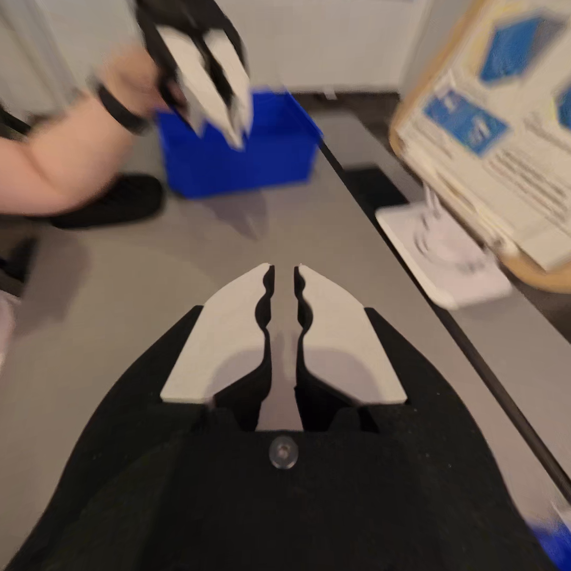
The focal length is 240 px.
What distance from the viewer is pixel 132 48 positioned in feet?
0.868

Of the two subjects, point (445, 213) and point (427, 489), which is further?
point (445, 213)

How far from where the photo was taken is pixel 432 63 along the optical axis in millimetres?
341

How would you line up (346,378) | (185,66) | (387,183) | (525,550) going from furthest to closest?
(387,183) → (185,66) → (346,378) → (525,550)

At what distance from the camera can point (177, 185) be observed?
0.434 m

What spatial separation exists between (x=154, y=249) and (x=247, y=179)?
223 mm

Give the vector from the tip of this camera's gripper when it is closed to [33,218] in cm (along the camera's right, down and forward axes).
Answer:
(-44.1, -10.8, 27.7)

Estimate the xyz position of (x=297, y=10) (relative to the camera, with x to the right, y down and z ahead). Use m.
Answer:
(0.103, -2.413, 2.105)

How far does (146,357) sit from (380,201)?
21.72 inches

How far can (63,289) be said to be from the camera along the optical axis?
34.5cm

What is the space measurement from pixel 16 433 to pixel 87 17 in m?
2.892

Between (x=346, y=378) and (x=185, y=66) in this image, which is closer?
(x=346, y=378)

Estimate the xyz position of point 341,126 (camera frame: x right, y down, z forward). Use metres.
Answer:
(0.162, -0.460, 0.693)

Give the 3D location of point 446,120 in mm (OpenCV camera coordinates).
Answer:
(218, -223, 324)

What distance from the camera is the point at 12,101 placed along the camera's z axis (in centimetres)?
181.3

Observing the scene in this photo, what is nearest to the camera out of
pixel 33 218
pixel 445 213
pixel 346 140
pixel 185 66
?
pixel 185 66

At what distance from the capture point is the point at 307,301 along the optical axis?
0.098 metres

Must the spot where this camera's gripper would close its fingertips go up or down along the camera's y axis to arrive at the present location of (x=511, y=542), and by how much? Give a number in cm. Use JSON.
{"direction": "down", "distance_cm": 5.4}

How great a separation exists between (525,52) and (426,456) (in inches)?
16.63

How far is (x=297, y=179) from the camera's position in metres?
0.520

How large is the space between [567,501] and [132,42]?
3.168m

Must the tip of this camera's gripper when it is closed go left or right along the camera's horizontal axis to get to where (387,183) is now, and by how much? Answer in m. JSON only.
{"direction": "right", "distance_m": 0.239}

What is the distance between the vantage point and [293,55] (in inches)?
92.28

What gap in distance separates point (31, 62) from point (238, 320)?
9.747ft

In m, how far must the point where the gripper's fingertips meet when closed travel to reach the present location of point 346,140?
0.658

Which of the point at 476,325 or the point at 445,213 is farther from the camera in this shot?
the point at 445,213

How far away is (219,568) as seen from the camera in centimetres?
3.6
